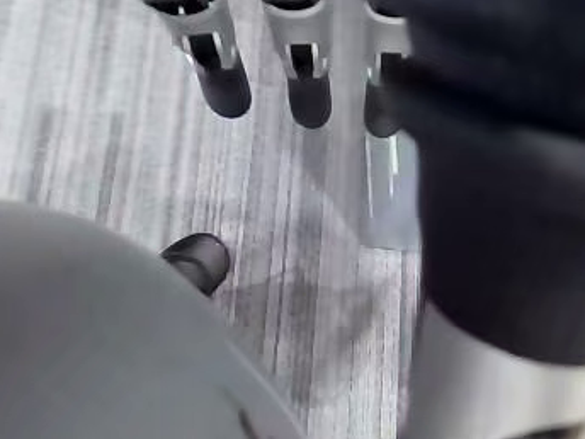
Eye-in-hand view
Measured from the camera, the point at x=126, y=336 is 6 inches away.
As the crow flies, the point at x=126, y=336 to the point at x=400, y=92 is 5 inches.
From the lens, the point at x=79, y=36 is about 24 inches away.
